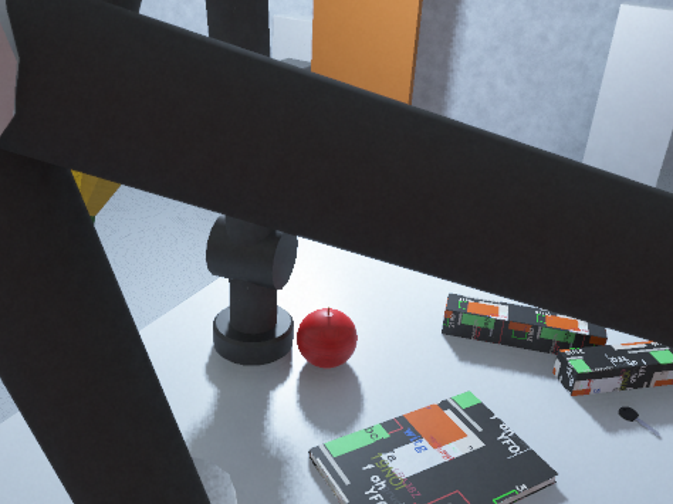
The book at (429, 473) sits 26 inches from the camera.
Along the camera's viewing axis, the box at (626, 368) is 31 inches out.
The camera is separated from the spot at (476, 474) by 26 inches.
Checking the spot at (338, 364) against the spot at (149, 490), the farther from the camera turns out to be the spot at (338, 364).
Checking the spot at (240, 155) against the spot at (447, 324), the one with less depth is the spot at (240, 155).
